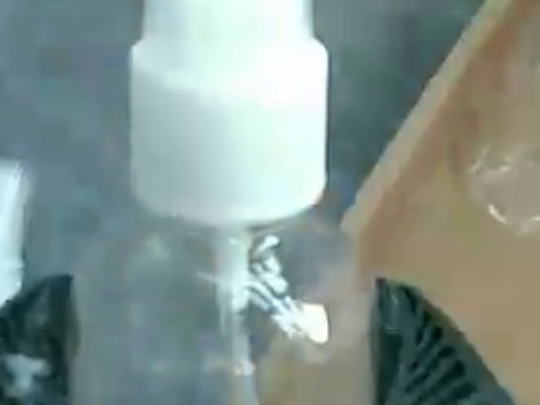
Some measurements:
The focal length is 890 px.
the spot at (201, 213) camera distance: 10.1 cm
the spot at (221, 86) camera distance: 9.5 cm
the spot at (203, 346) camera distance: 10.8 cm
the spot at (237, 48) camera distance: 9.4 cm
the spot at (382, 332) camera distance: 11.4 cm
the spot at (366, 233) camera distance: 21.7 cm
